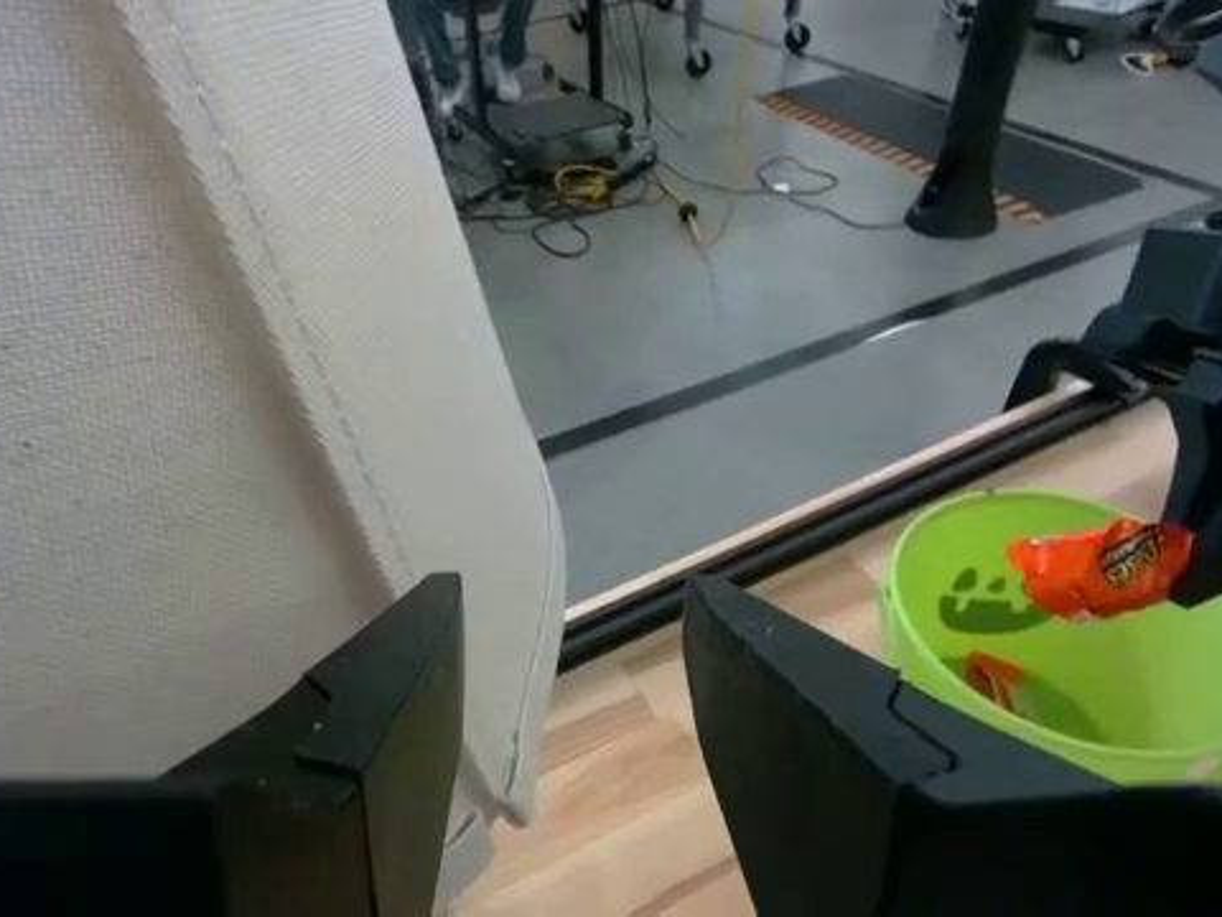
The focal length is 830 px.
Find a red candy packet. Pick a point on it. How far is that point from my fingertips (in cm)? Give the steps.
Where the fingertips would meet: pixel (577, 610), depth ≈ 11.0 cm
Red candy packet: pixel (1101, 571), depth ≈ 30.9 cm
Ahead = object depth − fingertip depth = 30.9 − 11.0 = 19.9 cm
Right of the fingertips ≈ 21.7 cm
Down from the fingertips ≈ 2.1 cm
Straight-line distance = √(ahead² + right² + down²) = √(19.9² + 21.7² + 2.1²) = 29.5 cm
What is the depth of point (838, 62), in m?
3.786
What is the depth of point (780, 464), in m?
1.830
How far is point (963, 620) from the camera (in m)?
0.454
